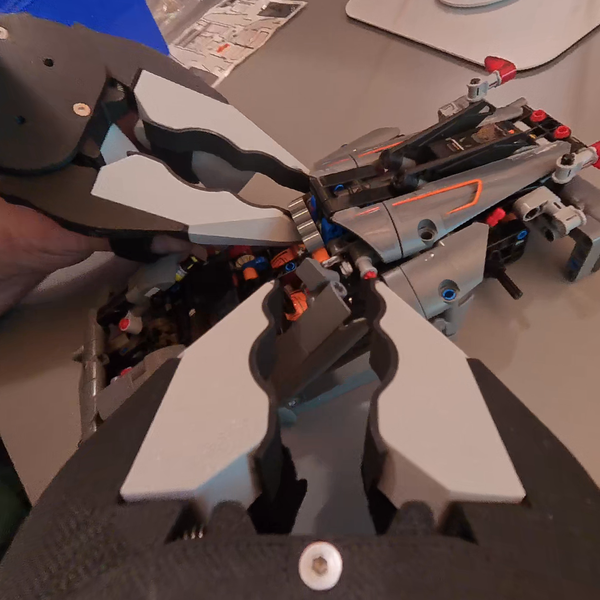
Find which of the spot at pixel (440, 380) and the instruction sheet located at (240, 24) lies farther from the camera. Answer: The instruction sheet located at (240, 24)
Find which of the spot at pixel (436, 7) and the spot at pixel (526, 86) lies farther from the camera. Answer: The spot at pixel (436, 7)
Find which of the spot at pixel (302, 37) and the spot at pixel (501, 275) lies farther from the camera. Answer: The spot at pixel (302, 37)
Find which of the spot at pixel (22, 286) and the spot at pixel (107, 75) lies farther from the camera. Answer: The spot at pixel (22, 286)
